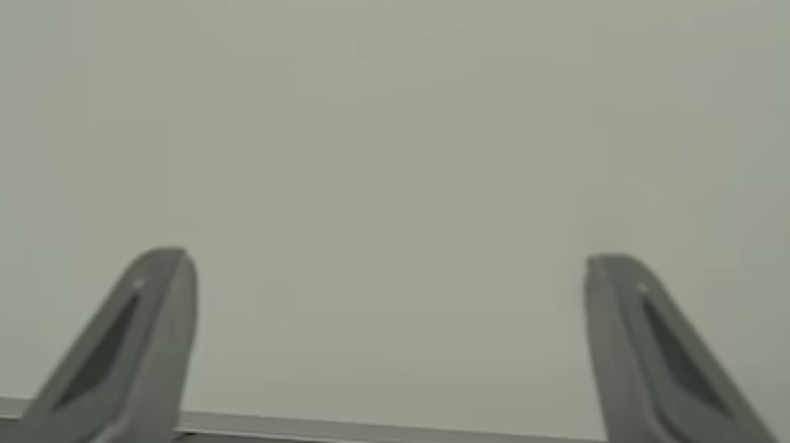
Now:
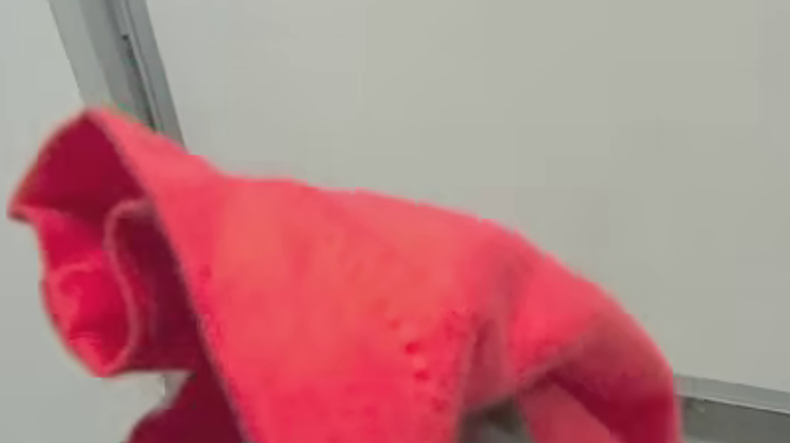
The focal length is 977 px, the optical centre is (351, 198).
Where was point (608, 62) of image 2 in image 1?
[44, 83]
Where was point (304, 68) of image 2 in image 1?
out of view
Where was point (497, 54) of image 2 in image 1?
out of view
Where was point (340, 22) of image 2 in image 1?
out of view
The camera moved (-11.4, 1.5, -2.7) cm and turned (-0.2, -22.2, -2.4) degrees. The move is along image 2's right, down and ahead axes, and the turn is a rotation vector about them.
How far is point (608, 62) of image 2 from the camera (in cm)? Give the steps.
Match in image 1: (44, 83)
Lens distortion: small
Corrected for the turn = (44, 83) rotated by (0.2, 22.2, 2.4) degrees = (437, 80)
Parallax in x = 437 - 608 = -171 px
Pixels from centre = 437 - 351 = 86 px
Depth = (focal length * move right - pixels from centre * move ahead) / parallax = (977 * (-11.4) - 86 * (-2.7)) / (-171) = (-11137.8 - (-232.2)) / (-171) = -10905.6 / (-171) = 63.8 cm
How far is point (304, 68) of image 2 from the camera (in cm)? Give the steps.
Match in image 1: out of view, so can't triangulate
Depth by eye: about 75.5 cm
